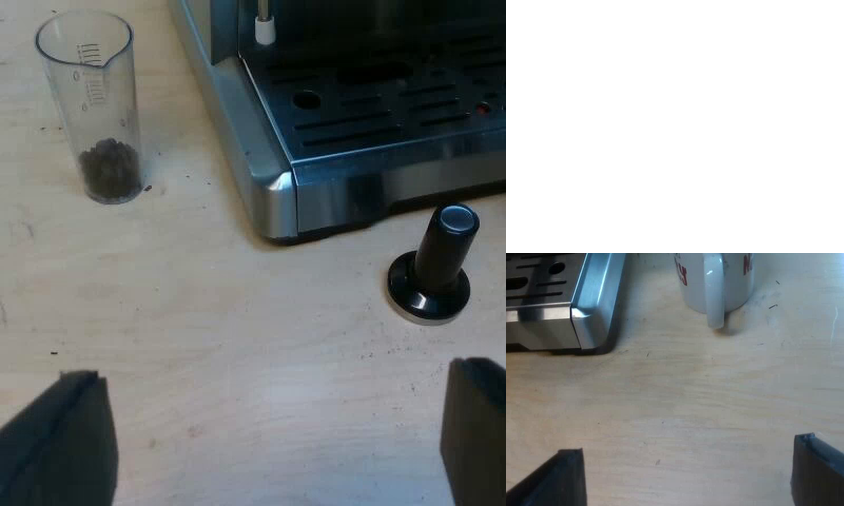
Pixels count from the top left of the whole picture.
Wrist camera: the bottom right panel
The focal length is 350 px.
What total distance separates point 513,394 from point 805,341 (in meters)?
0.296

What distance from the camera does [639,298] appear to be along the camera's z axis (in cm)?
41.0

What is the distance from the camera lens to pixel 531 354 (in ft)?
1.271

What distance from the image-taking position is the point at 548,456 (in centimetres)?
31.5

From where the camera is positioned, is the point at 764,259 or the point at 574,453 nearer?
the point at 574,453

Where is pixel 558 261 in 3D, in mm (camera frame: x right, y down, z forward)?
(-123, -125, 377)

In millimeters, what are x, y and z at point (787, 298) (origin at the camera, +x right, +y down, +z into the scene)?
(119, -86, 373)

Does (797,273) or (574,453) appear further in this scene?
(797,273)

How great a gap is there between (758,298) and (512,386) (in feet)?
0.906

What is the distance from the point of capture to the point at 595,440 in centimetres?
31.5

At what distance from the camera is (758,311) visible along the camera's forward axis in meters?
0.369

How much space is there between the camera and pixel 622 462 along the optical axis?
0.299 metres

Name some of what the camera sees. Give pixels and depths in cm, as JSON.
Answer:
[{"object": "white mug", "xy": [721, 275], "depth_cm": 29.9}]

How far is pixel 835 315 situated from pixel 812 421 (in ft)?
0.404

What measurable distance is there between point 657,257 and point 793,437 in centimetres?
28.3

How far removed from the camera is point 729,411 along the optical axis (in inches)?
12.21

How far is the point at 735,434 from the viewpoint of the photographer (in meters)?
0.297

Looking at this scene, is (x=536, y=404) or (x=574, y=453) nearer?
(x=574, y=453)
